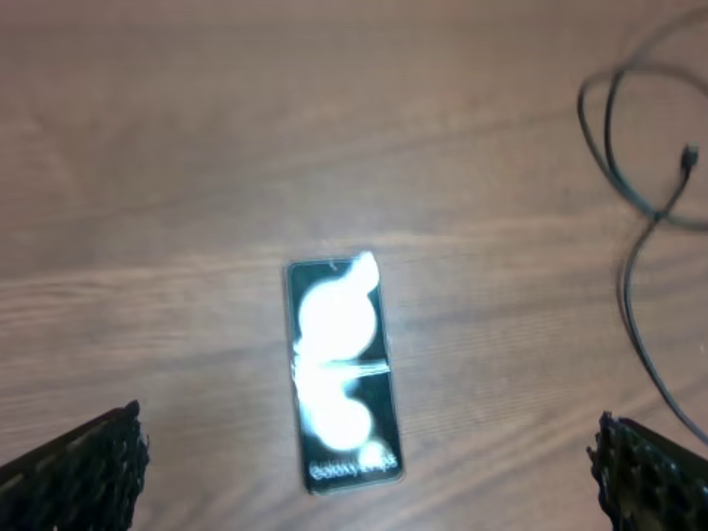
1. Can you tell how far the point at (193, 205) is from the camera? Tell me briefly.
Looks like 367mm.
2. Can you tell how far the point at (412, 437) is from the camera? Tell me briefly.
Looks like 349mm.
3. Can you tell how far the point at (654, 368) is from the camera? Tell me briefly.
Looks like 396mm.
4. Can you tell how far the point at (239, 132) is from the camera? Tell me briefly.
Looks like 390mm.
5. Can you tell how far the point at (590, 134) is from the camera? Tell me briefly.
Looks like 451mm.
